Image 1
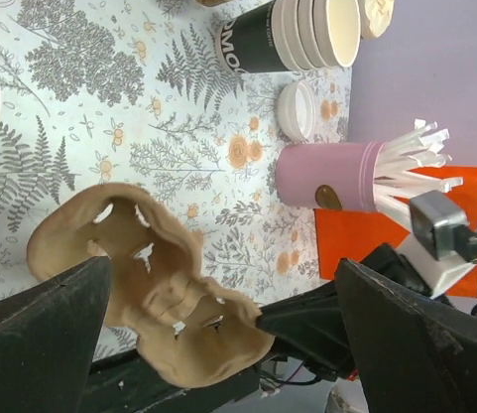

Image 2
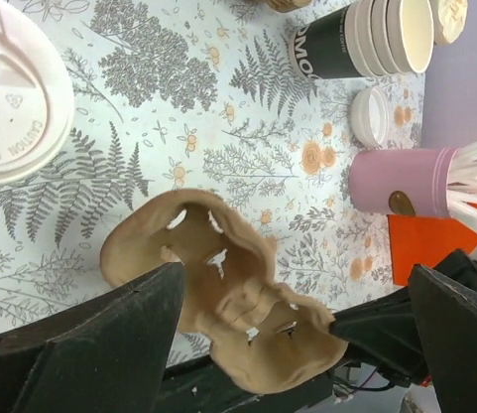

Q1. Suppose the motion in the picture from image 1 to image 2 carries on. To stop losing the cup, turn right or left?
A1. Right

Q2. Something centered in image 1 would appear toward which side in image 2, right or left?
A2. Right

